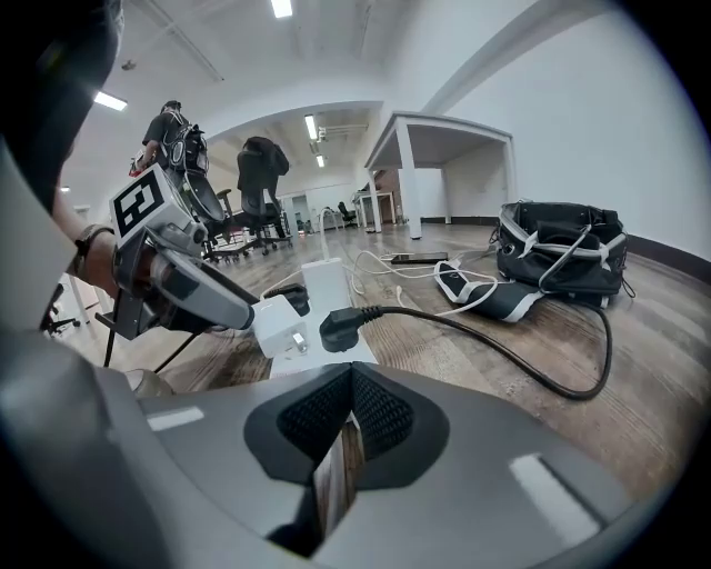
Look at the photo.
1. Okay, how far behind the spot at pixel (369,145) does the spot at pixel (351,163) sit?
1.46 meters
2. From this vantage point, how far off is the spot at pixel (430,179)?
2.01 meters
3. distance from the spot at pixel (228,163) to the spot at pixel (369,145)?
4.62 meters
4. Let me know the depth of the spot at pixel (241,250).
1.66 meters
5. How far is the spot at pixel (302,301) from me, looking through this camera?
0.22 meters
